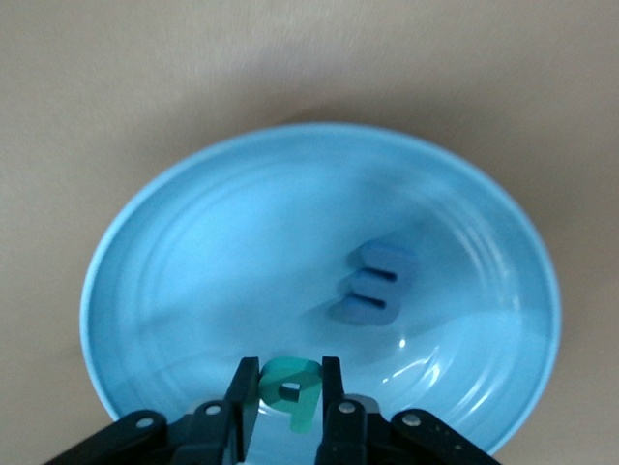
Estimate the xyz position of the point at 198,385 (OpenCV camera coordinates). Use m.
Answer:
(-0.055, 0.071, 0.179)

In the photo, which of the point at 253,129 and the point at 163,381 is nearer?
the point at 253,129

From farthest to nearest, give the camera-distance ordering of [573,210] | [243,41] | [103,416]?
[103,416], [573,210], [243,41]

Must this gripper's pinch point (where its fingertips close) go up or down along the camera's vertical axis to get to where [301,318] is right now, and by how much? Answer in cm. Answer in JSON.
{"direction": "up", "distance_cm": 2.6}

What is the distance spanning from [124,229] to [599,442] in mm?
272

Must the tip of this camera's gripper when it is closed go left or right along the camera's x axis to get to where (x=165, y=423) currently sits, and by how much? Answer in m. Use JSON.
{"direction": "left", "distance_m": 0.033}

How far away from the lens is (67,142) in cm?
14.6

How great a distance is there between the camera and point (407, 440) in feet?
0.334

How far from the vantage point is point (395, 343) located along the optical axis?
174mm

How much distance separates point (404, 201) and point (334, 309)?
0.188 ft

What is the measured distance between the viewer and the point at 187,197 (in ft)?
0.461

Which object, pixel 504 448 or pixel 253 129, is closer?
pixel 253 129

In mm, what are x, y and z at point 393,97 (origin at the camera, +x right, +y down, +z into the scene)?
(31, -53, 142)

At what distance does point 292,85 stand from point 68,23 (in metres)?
0.081

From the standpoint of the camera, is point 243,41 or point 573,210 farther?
point 573,210

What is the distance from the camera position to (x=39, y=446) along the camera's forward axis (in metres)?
0.207

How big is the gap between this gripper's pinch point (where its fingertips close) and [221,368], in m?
0.036

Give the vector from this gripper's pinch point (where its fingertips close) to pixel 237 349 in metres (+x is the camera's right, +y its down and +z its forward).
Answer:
(-0.025, -0.010, 0.010)

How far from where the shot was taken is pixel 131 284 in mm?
153

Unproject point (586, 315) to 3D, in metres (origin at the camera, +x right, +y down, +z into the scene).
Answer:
(0.133, 0.038, 0.181)

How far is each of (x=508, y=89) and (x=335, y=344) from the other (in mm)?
128

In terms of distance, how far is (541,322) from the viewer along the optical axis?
0.505 feet

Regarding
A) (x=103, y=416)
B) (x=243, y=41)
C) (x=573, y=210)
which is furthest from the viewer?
(x=103, y=416)

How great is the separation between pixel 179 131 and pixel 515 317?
158 millimetres

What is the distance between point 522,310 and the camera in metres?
0.156

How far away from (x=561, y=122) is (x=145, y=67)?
16.1 centimetres

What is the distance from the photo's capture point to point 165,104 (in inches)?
5.57
